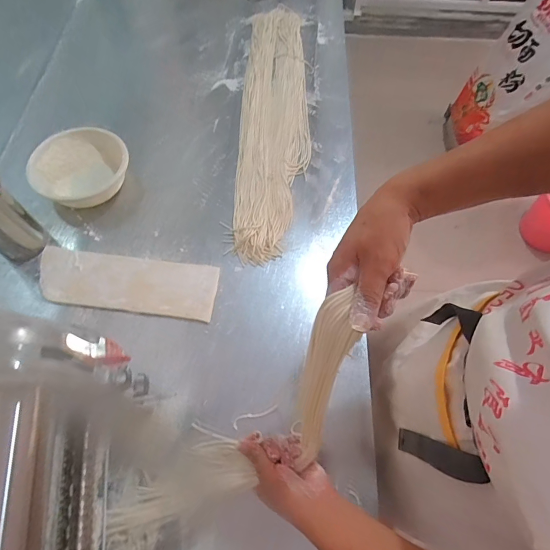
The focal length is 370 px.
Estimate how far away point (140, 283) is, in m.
0.691
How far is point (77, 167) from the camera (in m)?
0.755
